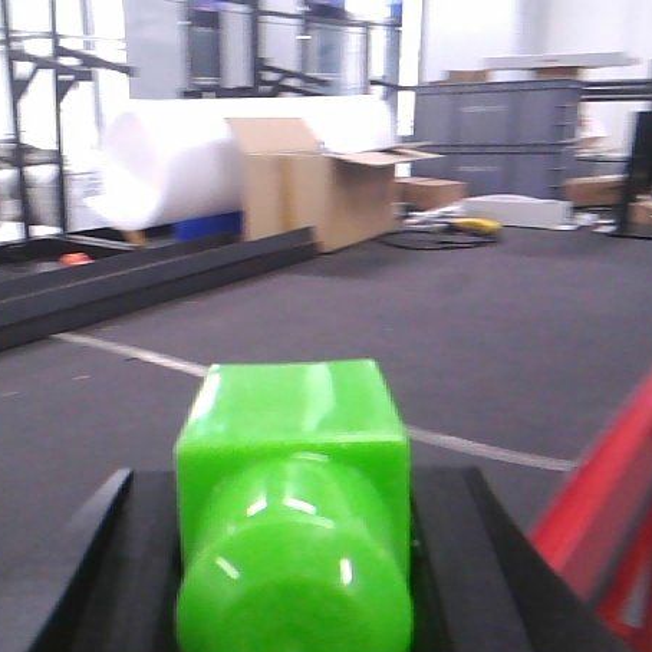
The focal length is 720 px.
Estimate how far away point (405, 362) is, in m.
1.096
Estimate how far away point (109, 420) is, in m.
0.921
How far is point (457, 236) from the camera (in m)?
2.124
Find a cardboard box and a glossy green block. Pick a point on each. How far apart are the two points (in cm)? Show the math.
Cardboard box: pixel (299, 185), depth ≈ 188.4 cm
Glossy green block: pixel (293, 451), depth ≈ 9.8 cm
Difference across the image ≈ 35.0 cm
Depth difference = 188.4 - 9.8 = 178.6 cm
Distance = sqrt(difference across the image^2 + depth difference^2) = sqrt(35.0^2 + 178.6^2) = 182.0 cm
